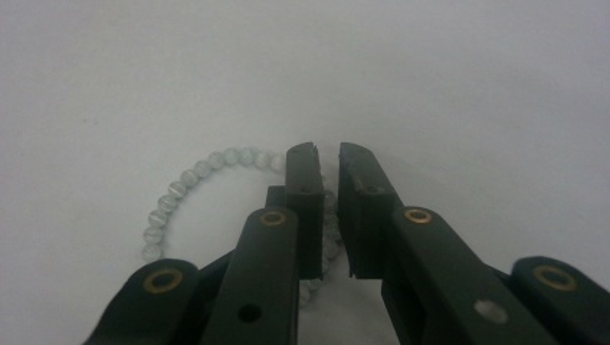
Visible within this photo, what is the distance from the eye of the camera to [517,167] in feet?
0.388

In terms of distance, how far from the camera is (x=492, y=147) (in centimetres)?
12.0

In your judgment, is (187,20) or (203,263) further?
(187,20)

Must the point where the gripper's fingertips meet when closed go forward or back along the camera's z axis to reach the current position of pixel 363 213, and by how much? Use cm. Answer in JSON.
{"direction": "back", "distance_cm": 3.5}

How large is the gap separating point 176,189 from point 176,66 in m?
0.054

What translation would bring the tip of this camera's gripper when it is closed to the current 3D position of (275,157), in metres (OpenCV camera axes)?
(-0.020, -0.012, 0.008)

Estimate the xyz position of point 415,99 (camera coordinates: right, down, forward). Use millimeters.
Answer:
(45, -29, 126)

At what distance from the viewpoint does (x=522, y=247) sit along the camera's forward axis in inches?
4.33

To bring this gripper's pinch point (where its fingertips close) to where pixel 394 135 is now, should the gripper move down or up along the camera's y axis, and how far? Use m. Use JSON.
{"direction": "up", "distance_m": 0.021}

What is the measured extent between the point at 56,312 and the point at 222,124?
3.39 inches

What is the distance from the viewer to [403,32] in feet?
0.447

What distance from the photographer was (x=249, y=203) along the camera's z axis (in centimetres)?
11.7

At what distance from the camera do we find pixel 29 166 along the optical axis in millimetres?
120

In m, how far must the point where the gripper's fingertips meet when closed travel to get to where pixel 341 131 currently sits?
0.025

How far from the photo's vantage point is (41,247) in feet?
0.364

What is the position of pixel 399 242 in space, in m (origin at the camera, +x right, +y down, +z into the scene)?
(0.021, 0.015, 0.068)

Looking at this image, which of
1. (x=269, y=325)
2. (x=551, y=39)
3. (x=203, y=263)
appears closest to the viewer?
(x=269, y=325)

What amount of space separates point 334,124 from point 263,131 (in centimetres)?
2.8

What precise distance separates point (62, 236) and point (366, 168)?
4.34 inches

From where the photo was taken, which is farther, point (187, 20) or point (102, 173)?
point (187, 20)

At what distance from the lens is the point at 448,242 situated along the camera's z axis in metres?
0.064

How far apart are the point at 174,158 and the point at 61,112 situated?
0.053 meters

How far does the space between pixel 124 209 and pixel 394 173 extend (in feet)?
0.333

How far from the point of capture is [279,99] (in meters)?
0.127

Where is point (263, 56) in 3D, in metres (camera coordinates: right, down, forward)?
(-0.017, -0.049, 0.133)

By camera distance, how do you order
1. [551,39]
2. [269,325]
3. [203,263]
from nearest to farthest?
[269,325], [203,263], [551,39]
